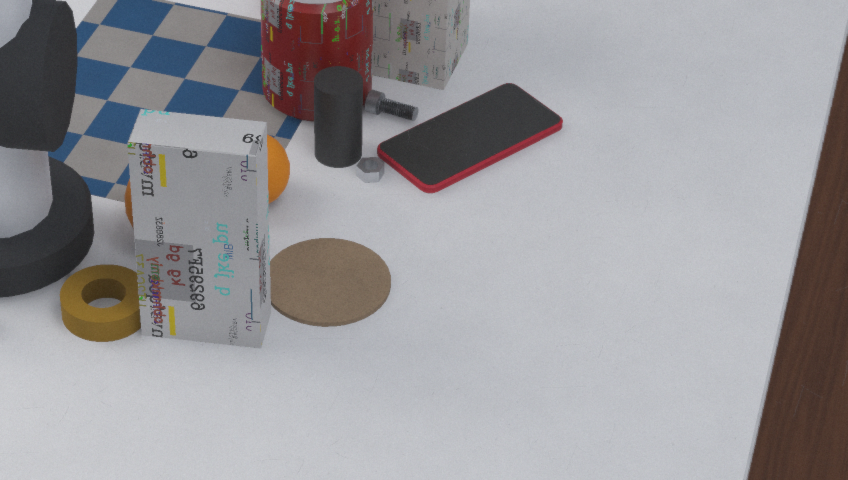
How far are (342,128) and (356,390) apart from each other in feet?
0.828

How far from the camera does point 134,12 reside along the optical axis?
190.0 cm

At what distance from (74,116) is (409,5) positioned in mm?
283

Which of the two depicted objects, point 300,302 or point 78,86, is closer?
point 300,302

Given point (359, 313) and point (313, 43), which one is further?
point (313, 43)

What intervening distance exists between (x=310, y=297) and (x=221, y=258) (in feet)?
0.358

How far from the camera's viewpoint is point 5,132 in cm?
153.8

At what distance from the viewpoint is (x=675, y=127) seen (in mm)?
1798

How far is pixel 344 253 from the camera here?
1663 millimetres

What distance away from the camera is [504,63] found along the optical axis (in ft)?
6.098

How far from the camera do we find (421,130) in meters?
1.773

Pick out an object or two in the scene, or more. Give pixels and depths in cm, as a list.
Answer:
- box (201, 227): 152.0 cm
- phone (469, 137): 176.7 cm

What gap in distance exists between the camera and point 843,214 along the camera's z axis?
2726 mm

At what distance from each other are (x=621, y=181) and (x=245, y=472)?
42.1 centimetres

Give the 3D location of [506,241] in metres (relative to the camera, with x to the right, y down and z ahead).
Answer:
(0.062, 0.001, 1.685)

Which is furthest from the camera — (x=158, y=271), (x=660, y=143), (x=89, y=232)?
(x=660, y=143)

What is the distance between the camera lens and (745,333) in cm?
161.4

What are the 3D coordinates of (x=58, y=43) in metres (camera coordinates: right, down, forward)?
(-0.254, -0.137, 1.551)
